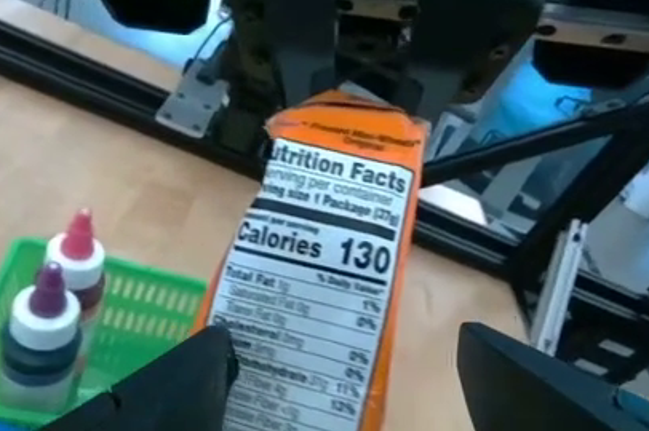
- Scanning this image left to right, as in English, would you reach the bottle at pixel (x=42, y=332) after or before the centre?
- before
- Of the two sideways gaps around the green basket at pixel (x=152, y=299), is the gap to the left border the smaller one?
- yes
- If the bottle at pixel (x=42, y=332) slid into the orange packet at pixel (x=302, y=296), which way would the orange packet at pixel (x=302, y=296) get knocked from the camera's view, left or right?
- right
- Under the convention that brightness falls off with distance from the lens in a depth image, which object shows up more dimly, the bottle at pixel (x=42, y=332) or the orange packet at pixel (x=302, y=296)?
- the bottle
